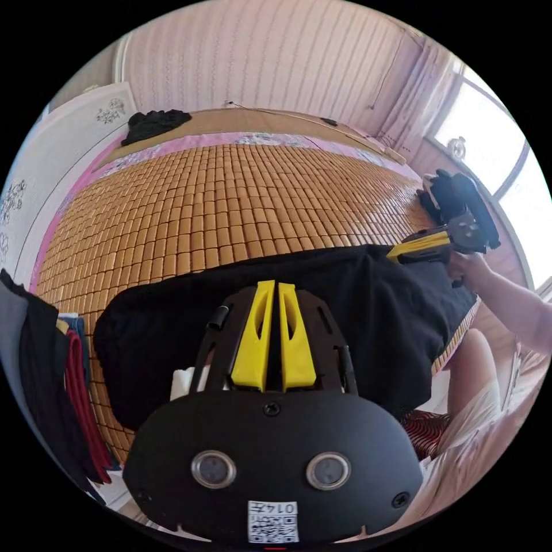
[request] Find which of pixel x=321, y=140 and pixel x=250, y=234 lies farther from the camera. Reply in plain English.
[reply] Seen from the camera, of pixel x=321, y=140 and pixel x=250, y=234 the further one is pixel x=321, y=140.
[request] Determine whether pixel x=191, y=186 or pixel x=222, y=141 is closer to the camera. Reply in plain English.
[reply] Between pixel x=191, y=186 and pixel x=222, y=141, the one closer to the camera is pixel x=191, y=186.
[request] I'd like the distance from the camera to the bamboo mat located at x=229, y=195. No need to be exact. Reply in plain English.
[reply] The camera sees the bamboo mat located at x=229, y=195 at a depth of 0.38 m.
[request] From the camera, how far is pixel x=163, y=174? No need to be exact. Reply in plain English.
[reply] Measured from the camera, pixel x=163, y=174 is 0.40 m away.
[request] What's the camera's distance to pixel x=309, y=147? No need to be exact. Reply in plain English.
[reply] The z-distance from the camera to pixel x=309, y=147 is 0.65 m.
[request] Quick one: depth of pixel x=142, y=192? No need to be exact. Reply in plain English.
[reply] Pixel x=142, y=192 is at a depth of 0.35 m.
